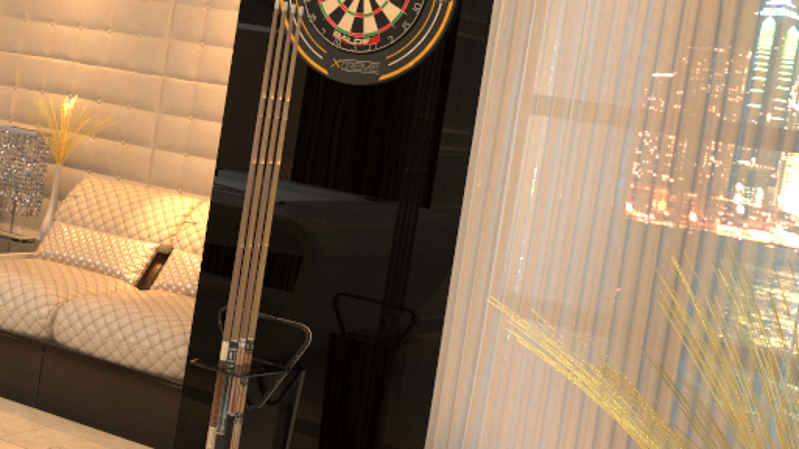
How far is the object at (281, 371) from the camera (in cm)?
428.7
